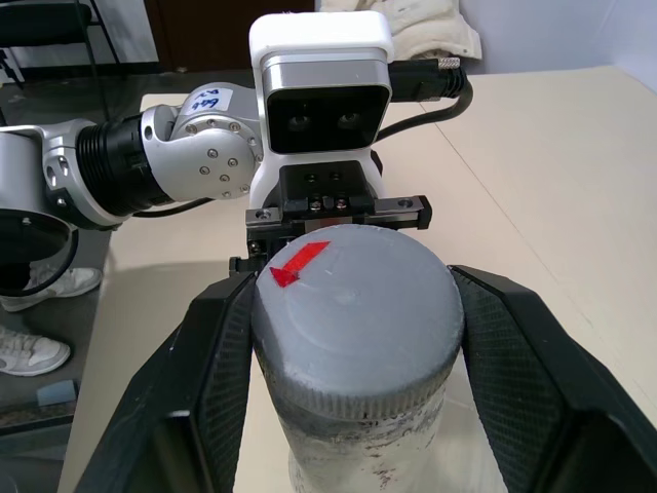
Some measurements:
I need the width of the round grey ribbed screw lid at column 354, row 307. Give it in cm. 4.5 centimeters.
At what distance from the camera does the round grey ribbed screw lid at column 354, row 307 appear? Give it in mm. 88 millimeters.
